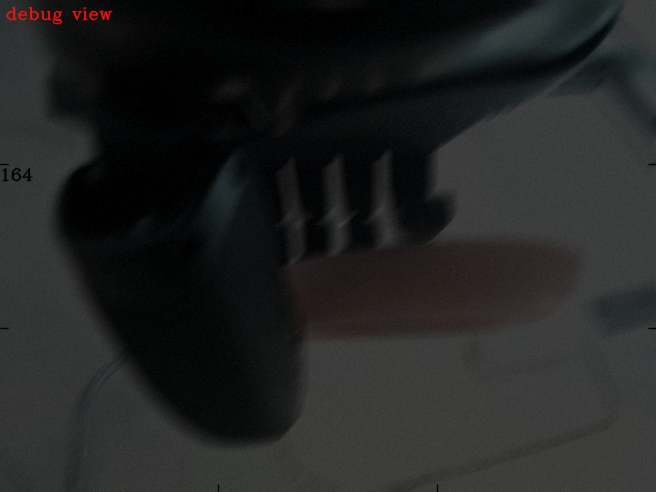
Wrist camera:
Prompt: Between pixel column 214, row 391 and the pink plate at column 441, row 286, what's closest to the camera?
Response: Pixel column 214, row 391.

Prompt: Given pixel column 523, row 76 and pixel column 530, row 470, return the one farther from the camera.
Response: Pixel column 530, row 470.

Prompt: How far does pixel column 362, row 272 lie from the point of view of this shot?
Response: 91 millimetres.

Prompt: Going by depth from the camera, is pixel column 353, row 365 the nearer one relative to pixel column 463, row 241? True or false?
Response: False.

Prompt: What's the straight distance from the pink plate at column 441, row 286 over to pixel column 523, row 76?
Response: 55 millimetres.

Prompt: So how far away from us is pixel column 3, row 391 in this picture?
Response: 477 millimetres.

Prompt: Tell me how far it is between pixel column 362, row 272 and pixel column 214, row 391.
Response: 49 millimetres.

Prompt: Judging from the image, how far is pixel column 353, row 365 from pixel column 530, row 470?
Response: 305 millimetres.

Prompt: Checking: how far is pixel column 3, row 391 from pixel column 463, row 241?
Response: 720 millimetres.

